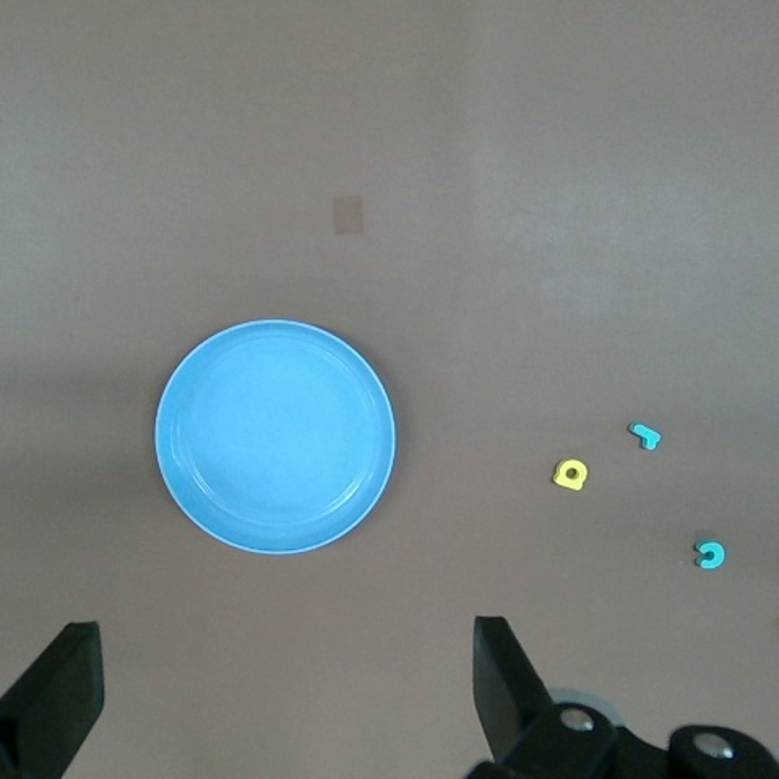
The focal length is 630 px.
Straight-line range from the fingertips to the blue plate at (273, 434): 15 inches.
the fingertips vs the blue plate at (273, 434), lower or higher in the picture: Lower.
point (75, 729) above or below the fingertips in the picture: Below.
